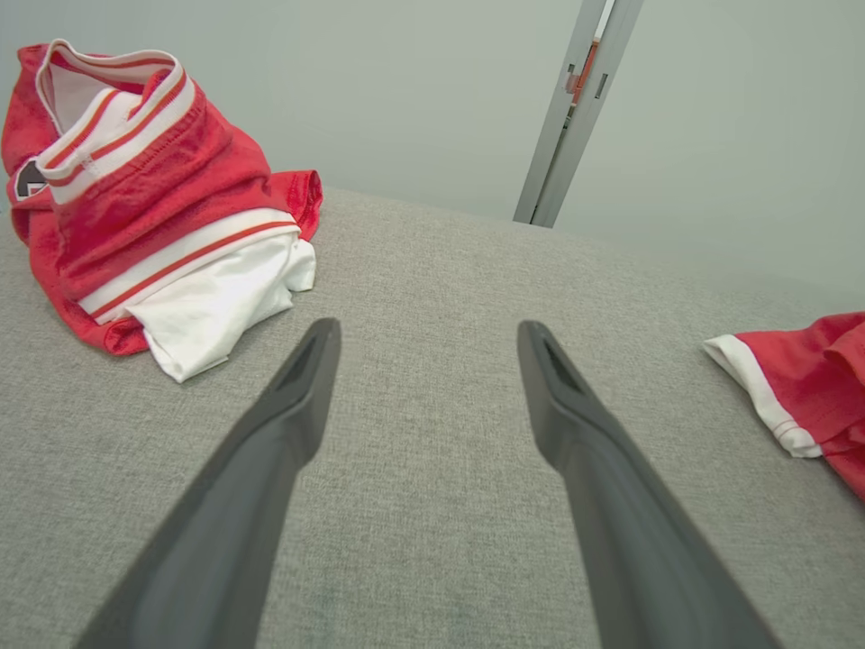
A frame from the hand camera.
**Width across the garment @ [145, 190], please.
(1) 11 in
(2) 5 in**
(2)

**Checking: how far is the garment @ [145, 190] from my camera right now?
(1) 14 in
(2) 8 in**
(2)

